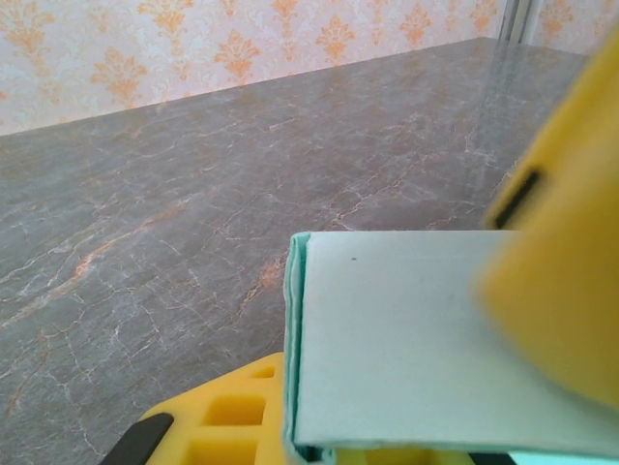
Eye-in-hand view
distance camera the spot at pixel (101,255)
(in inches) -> 9.1 inches
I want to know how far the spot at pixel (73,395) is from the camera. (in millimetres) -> 159 millimetres
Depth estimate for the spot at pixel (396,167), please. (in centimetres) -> 30.0 centimetres
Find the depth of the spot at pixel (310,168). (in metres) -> 0.306 metres
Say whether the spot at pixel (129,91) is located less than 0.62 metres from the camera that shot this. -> yes
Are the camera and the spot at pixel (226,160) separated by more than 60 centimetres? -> no
